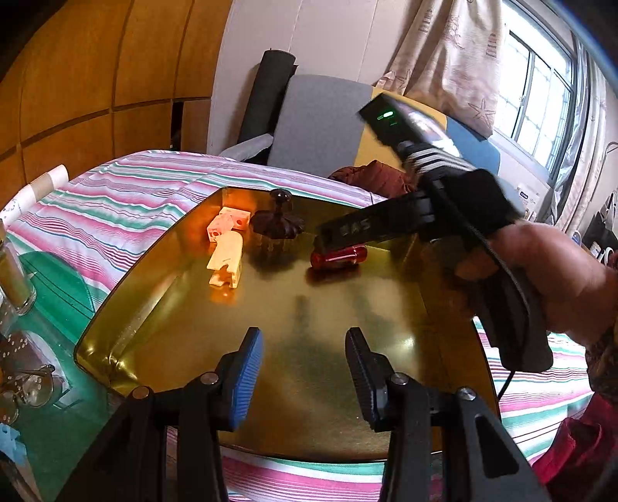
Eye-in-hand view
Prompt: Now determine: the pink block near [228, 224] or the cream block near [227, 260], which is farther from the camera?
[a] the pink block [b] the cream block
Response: [a]

